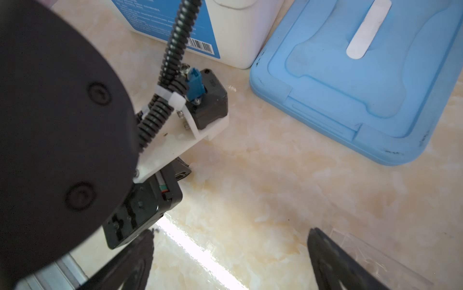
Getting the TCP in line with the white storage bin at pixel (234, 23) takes 0.7 cm right and 12.1 cm up.
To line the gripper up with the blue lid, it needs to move 19.2 cm right.
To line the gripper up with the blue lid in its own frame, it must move 4.0 cm up.
